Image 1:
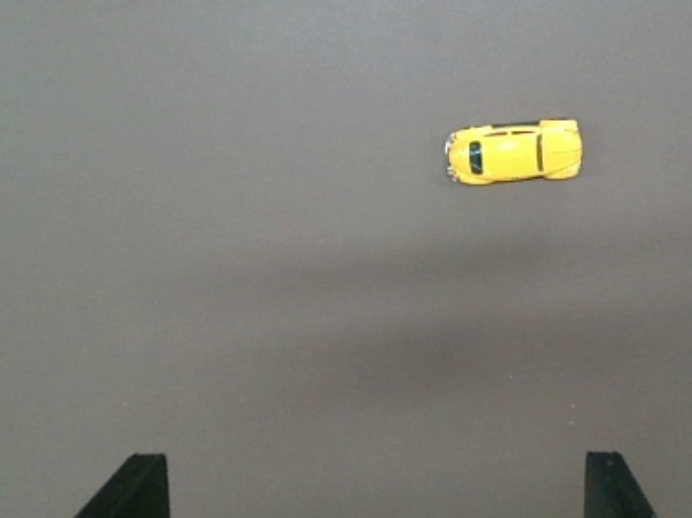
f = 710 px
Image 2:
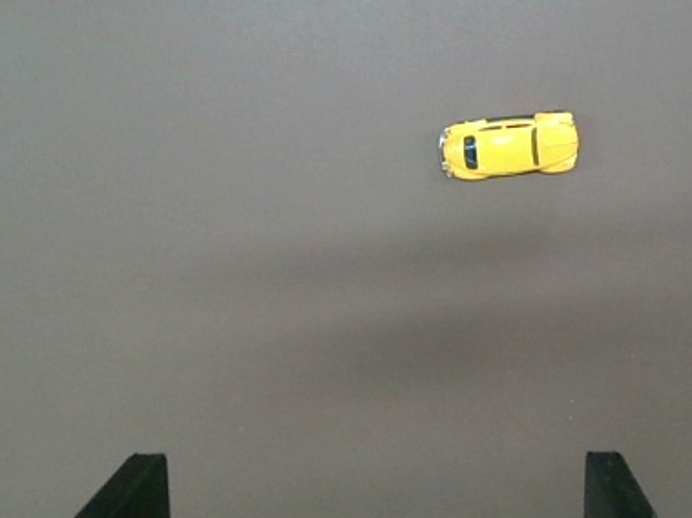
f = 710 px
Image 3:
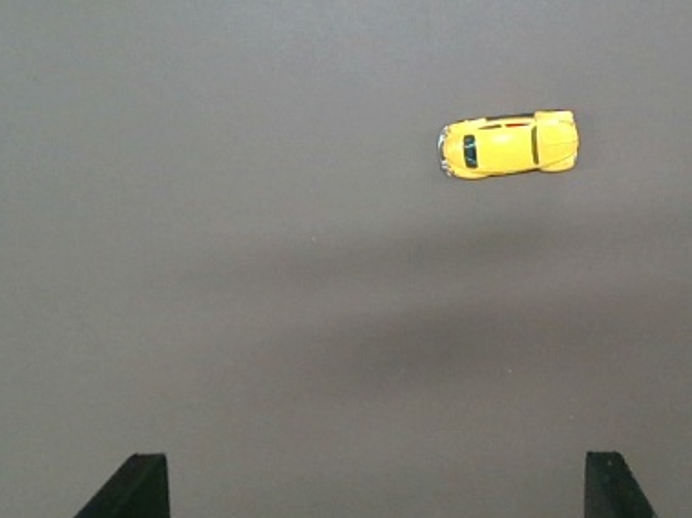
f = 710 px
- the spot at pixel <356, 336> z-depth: 0.613 metres
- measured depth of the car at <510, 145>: 0.529 metres
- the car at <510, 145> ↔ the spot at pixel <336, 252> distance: 0.169 metres
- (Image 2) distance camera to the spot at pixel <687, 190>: 0.551 metres
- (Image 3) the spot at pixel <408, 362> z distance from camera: 0.613 metres
